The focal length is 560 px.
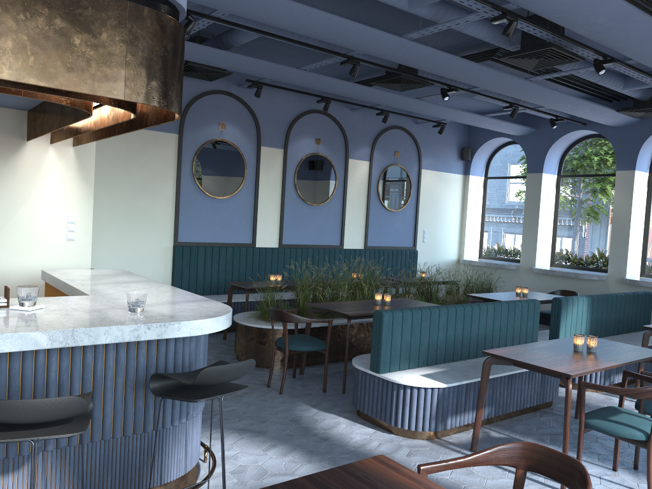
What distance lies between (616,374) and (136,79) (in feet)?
18.3

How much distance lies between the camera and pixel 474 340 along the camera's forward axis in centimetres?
515

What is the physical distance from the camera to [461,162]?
37.2 ft

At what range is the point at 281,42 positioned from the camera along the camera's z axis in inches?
290

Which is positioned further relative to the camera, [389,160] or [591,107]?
[389,160]

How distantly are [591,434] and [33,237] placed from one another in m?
5.25

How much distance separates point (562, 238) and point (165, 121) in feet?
28.1

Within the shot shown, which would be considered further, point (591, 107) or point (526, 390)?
point (591, 107)

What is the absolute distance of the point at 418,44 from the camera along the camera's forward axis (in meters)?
5.72

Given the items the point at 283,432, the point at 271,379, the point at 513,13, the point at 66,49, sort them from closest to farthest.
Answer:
1. the point at 66,49
2. the point at 283,432
3. the point at 513,13
4. the point at 271,379

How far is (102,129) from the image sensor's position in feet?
15.3

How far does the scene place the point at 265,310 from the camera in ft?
21.2

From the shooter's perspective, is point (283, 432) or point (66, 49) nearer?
point (66, 49)

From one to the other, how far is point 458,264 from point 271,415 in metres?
7.58

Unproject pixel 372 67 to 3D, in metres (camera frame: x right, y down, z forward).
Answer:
(0.68, -2.60, 8.31)

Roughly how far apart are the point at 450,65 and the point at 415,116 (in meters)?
4.30

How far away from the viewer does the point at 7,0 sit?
2.55m

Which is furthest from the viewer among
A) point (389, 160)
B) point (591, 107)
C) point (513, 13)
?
point (389, 160)

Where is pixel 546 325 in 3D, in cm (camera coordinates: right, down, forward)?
(388, 142, 993)

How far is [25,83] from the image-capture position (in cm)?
279

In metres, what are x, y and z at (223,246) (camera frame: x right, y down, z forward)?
(-1.49, 0.03, 8.24)

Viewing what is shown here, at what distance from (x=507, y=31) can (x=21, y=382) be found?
435cm

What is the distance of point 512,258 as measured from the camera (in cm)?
1110
